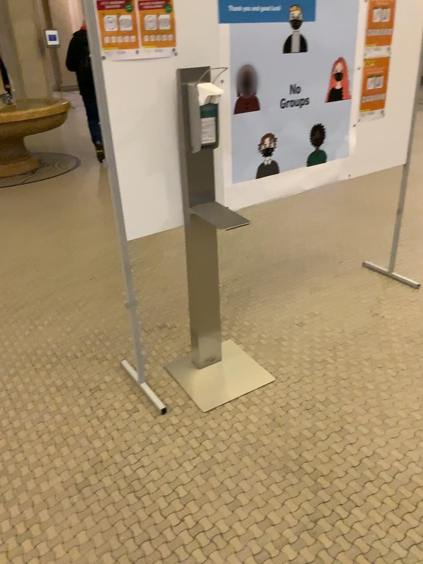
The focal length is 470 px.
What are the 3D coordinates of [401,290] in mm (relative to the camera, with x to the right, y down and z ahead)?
(1180, 93, 2896)

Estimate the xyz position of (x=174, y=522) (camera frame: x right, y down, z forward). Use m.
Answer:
(-0.12, 0.82, 1.56)

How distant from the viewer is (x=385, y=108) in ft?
8.25

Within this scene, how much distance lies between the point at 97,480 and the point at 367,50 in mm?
2288

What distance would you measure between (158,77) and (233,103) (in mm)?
369

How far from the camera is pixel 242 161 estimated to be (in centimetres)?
207

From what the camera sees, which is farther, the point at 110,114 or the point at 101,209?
the point at 101,209

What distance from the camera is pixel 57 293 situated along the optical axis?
3.08m

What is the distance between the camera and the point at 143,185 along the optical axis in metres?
1.83

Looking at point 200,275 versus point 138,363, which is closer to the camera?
point 200,275

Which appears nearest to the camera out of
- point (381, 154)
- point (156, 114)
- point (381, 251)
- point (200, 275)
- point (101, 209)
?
point (156, 114)

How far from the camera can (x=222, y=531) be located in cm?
153

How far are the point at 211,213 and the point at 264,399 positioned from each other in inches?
33.7

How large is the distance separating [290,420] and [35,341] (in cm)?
146

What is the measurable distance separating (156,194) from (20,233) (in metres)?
2.67

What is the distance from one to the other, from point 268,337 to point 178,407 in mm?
694

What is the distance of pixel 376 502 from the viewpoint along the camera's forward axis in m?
1.60

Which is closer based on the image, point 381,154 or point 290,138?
point 290,138

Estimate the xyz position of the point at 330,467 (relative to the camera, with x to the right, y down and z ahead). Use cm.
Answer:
(45, 71, 174)

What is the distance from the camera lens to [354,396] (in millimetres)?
2076

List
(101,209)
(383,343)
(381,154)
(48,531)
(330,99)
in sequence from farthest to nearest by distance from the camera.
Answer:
(101,209), (381,154), (383,343), (330,99), (48,531)

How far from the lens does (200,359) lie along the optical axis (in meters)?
2.29

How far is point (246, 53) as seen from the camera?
6.20 feet
